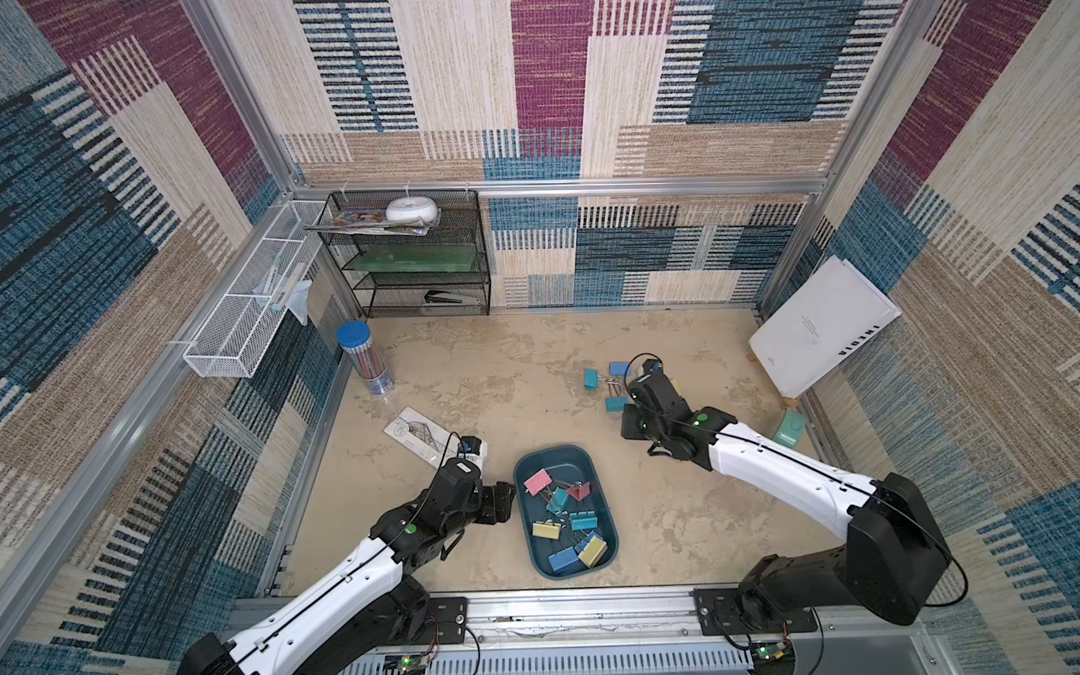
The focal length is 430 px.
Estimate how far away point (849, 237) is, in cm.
92.3
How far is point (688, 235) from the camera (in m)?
1.094
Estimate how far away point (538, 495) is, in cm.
87.7
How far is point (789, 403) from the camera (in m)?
0.967
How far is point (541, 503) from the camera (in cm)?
87.4
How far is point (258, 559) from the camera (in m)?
0.839
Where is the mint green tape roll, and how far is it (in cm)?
(793, 422), 84.9 cm
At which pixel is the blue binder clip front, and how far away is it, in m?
(562, 559), 0.804 m
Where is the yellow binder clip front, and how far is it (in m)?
(591, 554), 0.787 m
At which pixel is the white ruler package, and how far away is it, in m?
(428, 438), 0.975 m
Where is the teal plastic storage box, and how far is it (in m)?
(569, 527), 0.844 m
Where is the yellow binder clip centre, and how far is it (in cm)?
(548, 529), 82.6 cm
